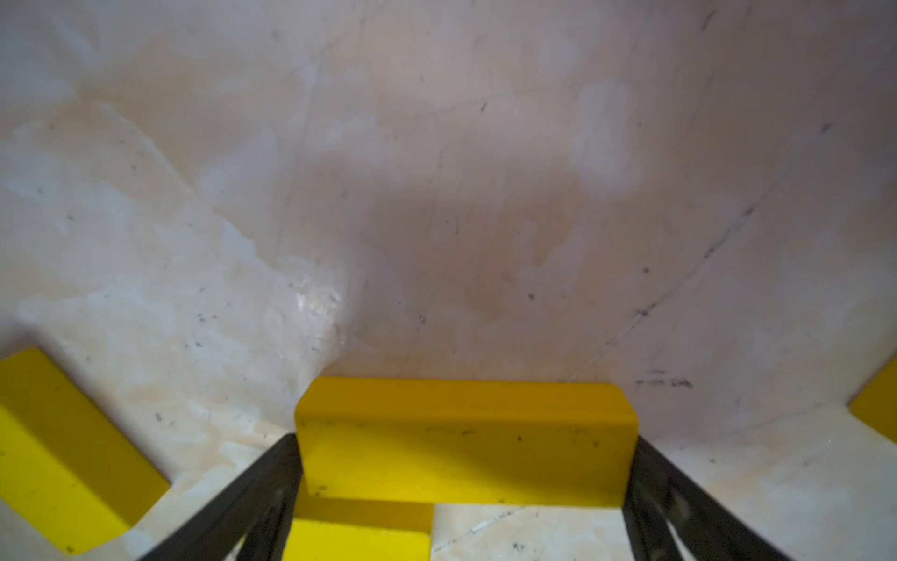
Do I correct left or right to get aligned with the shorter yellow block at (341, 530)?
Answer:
Easy: left.
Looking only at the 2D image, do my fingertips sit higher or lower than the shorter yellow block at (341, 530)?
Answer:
The fingertips are higher in the 2D image.
